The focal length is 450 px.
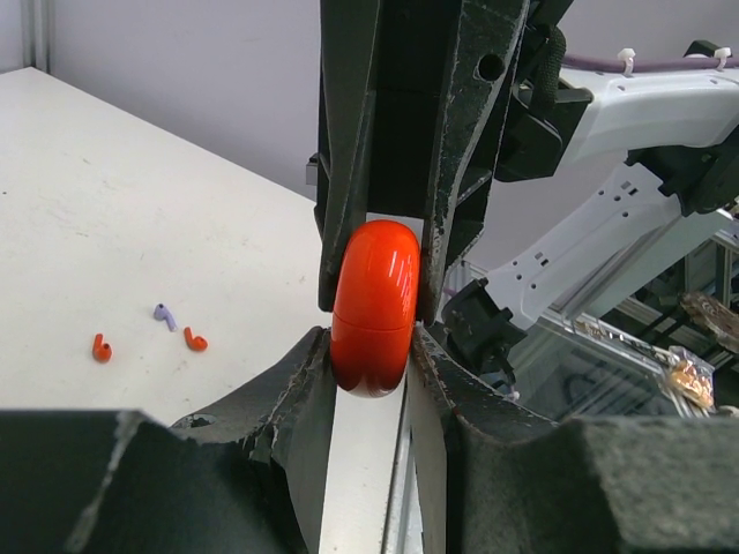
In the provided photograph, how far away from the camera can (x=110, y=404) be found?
393mm

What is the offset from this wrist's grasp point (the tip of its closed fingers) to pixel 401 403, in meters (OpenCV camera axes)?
(0.037, 0.125, 0.382)

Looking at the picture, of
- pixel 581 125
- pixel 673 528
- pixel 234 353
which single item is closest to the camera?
pixel 673 528

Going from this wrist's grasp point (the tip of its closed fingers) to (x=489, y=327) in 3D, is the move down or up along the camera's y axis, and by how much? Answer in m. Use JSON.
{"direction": "down", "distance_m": 0.030}

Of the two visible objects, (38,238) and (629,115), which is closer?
(629,115)

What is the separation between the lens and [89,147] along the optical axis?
628 millimetres

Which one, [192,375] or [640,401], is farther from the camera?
[640,401]

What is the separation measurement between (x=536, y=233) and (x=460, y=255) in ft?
2.24

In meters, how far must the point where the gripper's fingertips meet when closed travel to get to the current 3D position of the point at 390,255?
0.05

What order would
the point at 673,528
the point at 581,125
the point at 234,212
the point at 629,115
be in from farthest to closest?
the point at 234,212
the point at 629,115
the point at 581,125
the point at 673,528

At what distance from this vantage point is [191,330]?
0.48m

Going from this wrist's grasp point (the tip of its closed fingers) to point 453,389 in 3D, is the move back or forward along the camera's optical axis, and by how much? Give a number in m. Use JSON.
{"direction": "back", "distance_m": 0.059}

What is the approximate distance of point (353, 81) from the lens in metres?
0.14

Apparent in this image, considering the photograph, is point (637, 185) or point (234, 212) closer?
point (637, 185)

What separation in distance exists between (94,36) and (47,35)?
7.8 cm

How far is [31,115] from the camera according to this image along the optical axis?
62.6cm

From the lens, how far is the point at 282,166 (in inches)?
31.04

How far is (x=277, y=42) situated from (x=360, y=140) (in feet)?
2.10

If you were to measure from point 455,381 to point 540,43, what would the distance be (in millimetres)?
219

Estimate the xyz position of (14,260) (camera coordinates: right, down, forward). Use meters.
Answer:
(-0.360, -0.022, 0.454)

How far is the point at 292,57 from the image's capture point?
0.68 meters

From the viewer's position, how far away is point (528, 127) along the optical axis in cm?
25.9

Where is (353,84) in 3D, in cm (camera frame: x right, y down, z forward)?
(-0.5, -6.0, 13.8)

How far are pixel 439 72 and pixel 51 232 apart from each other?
505mm

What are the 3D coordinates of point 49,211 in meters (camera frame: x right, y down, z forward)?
(-0.370, -0.080, 0.516)

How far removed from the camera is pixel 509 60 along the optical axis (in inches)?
5.40

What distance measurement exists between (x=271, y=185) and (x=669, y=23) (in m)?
0.60
